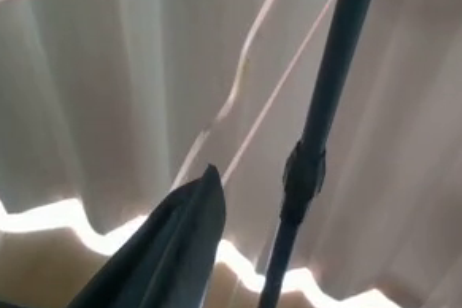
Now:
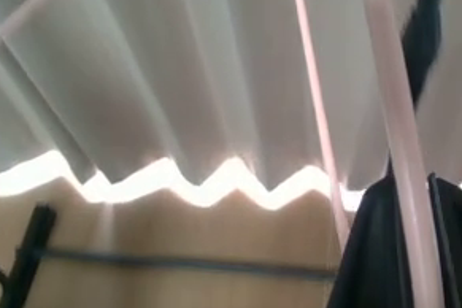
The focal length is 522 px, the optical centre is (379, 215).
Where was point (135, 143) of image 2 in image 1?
[44, 175]
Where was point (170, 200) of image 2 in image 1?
[68, 241]
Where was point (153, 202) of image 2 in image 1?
[48, 239]
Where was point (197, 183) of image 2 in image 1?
[101, 232]
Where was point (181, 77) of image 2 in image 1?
[106, 125]
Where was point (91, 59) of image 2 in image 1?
[14, 85]
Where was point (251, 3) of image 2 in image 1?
[192, 76]
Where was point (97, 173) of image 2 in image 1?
out of view
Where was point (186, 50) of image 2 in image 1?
[117, 101]
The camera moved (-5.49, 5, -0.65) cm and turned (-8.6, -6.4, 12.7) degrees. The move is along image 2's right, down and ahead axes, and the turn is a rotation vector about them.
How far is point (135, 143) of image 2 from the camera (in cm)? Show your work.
In image 1: (44, 175)
Lens distortion: too large to triangulate
Depth ≈ 106.8 cm
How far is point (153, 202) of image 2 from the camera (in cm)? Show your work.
In image 1: (48, 239)
Lens distortion: too large to triangulate
Depth ≈ 111.1 cm
